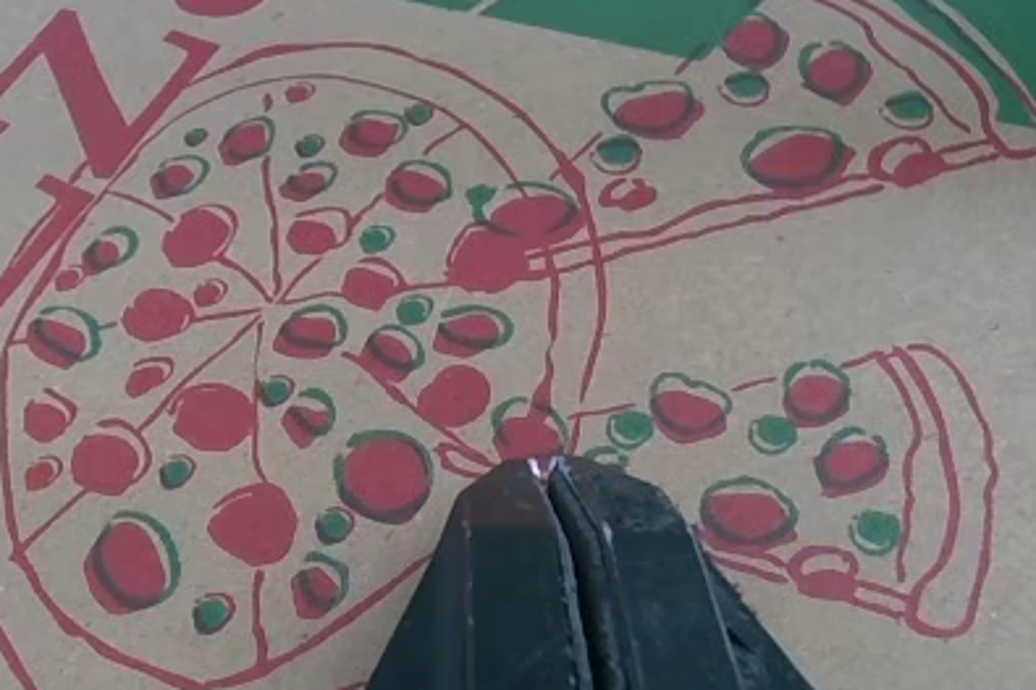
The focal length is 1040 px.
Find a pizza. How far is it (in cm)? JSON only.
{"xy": [830, 478], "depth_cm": 10.2}
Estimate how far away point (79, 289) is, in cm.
13.1
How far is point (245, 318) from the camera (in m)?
0.125
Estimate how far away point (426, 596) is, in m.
0.080
